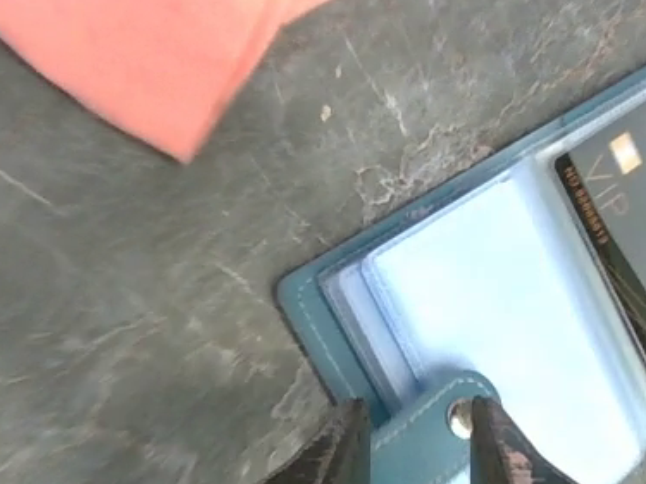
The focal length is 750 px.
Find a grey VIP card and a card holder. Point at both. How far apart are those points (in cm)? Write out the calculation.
Grey VIP card: at (636, 178), depth ≈ 22.5 cm
Card holder: at (559, 286), depth ≈ 20.9 cm
Gap across the image ≈ 4.3 cm
Depth gap = 22.5 - 20.9 = 1.6 cm
Straight-line distance = √(gap across the image² + depth gap²) = √(4.3² + 1.6²) = 4.6 cm
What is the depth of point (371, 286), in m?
0.180
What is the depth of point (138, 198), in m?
0.166
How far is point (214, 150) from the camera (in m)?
0.174
